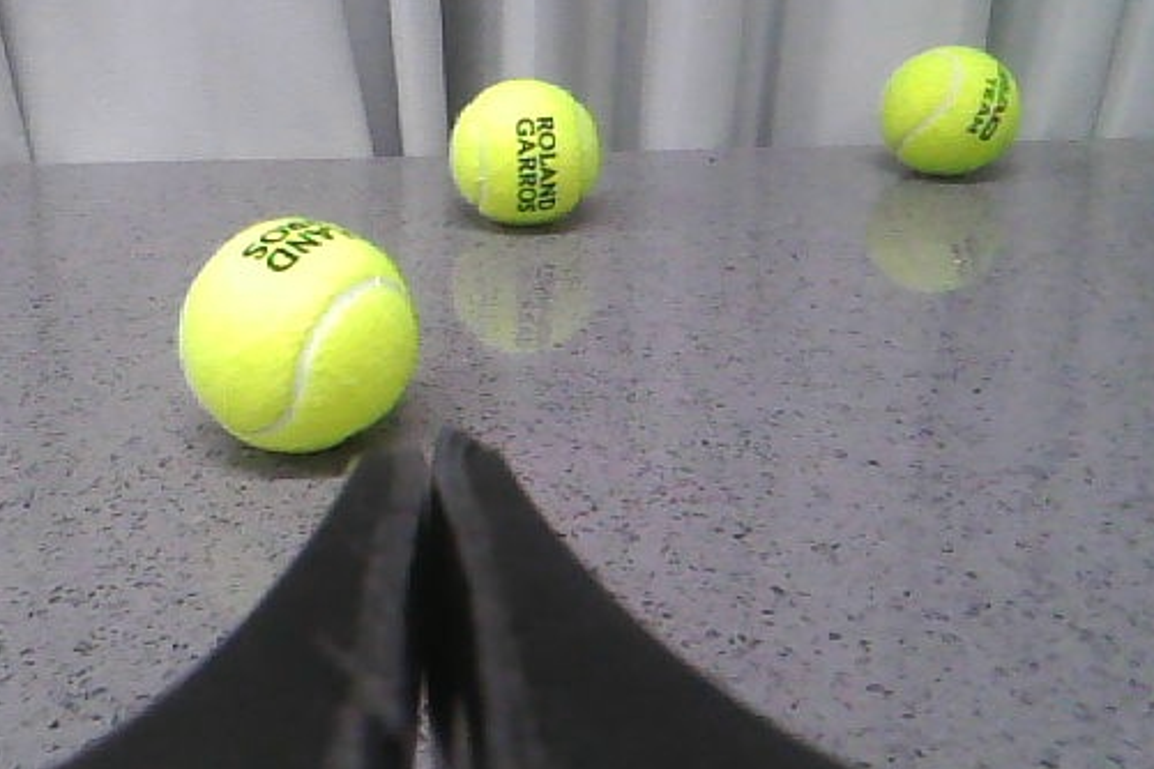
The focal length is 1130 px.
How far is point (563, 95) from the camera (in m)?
0.515
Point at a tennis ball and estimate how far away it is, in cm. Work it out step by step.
Location: (298, 325)
Edges: (215, 417), (381, 251)
Size in pixels = √((381 − 215)² + (417 − 251)²) = 235 px
Physical size ≈ 6.6 cm
Distance from the camera = focal length × physical size ÷ size in pixels = 1130 × 6.6 ÷ 235 = 31.7 cm
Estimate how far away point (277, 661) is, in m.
0.076
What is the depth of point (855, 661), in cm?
24.4
